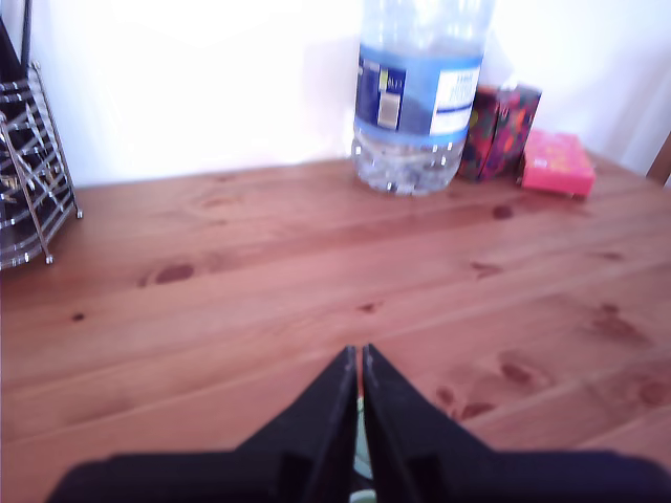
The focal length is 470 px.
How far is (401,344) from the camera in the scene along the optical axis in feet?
1.332

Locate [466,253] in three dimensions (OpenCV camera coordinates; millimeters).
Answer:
(144, -3, 533)

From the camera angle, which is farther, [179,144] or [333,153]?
[333,153]

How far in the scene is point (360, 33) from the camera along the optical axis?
629 millimetres

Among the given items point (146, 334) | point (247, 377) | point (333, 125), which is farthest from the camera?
point (333, 125)

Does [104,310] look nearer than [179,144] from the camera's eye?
Yes

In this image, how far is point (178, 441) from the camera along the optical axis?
31.7 centimetres

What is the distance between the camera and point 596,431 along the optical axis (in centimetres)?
34.6

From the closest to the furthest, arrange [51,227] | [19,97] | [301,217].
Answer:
[19,97] < [51,227] < [301,217]

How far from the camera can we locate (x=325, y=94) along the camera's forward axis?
65.9 centimetres

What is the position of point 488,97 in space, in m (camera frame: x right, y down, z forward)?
(0.197, -0.209, 0.626)

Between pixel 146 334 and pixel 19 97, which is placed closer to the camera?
pixel 146 334

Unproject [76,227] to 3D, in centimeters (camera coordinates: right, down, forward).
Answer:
(-28.8, -3.1, 52.3)

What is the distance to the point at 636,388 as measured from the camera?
0.383 metres

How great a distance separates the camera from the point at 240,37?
22.57 inches

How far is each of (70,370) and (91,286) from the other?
104 mm

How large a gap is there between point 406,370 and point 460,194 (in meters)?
0.347

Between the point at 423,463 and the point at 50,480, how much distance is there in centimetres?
31.5

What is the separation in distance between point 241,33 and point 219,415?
449 mm

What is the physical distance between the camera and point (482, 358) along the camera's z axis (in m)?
0.398

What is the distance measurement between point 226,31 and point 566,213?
1.596 feet

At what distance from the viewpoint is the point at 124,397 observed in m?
0.343

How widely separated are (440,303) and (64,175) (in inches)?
16.60
